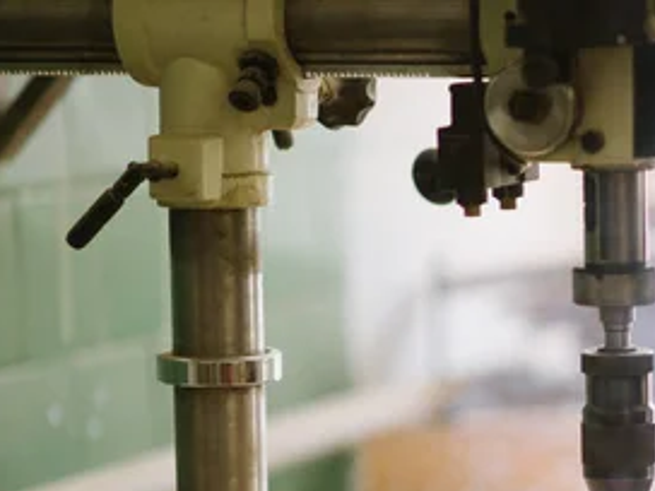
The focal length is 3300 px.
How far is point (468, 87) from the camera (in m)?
2.523
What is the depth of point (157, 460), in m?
3.730
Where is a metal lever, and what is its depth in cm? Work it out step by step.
Position in the image: (116, 200)
Edge pixels: (68, 241), (176, 164)
Size in pixels = √((176 - 68)² + (241 - 164)²) = 133 px
Actual size ≈ 10.5 cm
Distance from the camera = focal length · actual size / size in pixels = 3300 · 10.5 / 133 = 260.5 cm
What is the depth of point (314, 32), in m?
2.547
